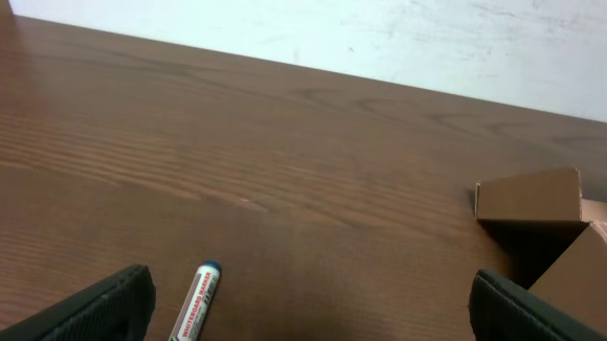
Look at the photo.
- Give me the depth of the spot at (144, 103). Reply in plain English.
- The distance from the camera to the spot at (144, 103) is 43.0 centimeters.
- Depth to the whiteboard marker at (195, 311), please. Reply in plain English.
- The z-distance from the camera to the whiteboard marker at (195, 311) is 21.9 centimeters.
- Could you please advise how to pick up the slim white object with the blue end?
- Grip it gently across its narrow body.
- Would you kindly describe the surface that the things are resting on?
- They are resting on a dark brown surface with a wood grain pattern.
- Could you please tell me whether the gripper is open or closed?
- It is open.
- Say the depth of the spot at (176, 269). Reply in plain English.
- The z-distance from the camera to the spot at (176, 269) is 25.7 centimeters.
